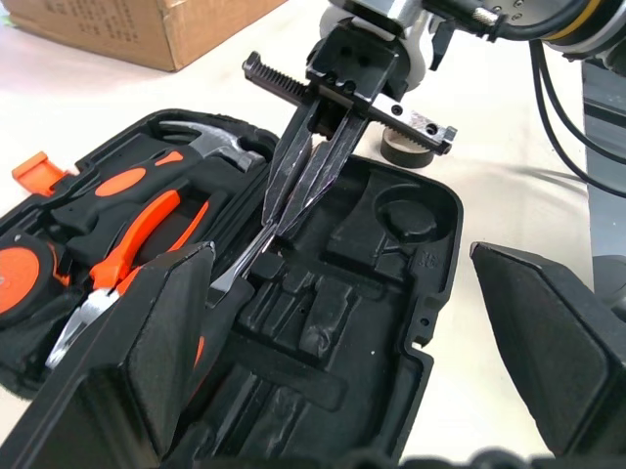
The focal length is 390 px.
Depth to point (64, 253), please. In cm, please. That's 23.4 cm.
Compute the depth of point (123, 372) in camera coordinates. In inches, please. About 2.3 in.
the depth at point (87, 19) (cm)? That's 44.4 cm.
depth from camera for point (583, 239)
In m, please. Looks like 0.289 m.
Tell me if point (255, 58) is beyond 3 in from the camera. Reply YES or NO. YES
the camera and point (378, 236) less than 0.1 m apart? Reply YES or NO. NO
